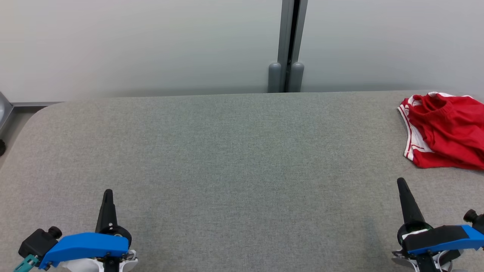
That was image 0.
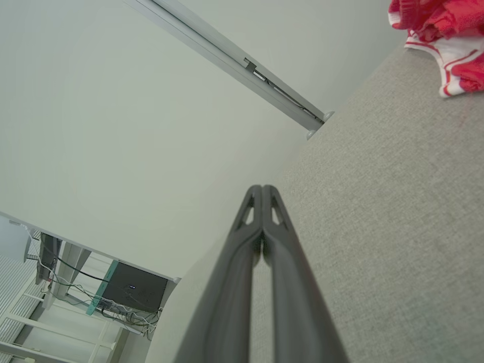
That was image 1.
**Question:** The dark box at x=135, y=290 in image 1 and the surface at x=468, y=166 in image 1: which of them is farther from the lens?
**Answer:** My answer is the dark box at x=135, y=290 in image 1.

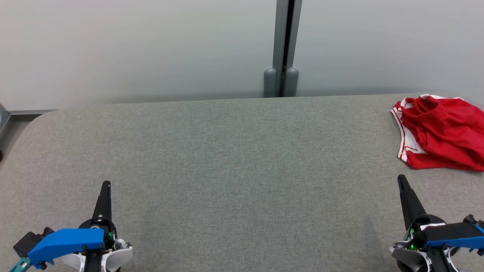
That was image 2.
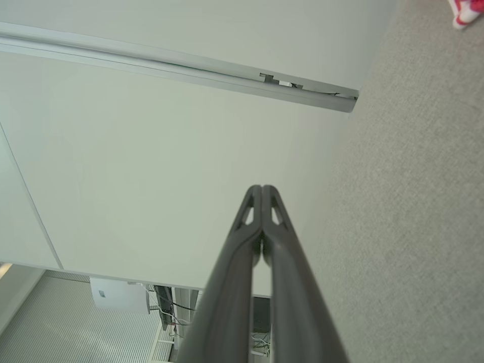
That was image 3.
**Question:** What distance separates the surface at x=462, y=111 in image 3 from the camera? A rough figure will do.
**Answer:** Depth: 146 millimeters.

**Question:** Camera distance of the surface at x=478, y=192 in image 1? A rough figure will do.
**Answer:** It's about 132 millimeters away.

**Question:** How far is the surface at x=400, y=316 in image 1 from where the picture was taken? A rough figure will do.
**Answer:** Its depth is about 140 millimeters.

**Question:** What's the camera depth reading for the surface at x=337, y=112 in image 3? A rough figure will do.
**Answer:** Depth: 629 millimeters.

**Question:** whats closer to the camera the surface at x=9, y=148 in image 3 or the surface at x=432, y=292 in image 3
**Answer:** Pretty sure it's the surface at x=432, y=292 in image 3.

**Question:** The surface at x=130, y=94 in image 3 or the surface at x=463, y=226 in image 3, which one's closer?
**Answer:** The surface at x=463, y=226 in image 3, I think.

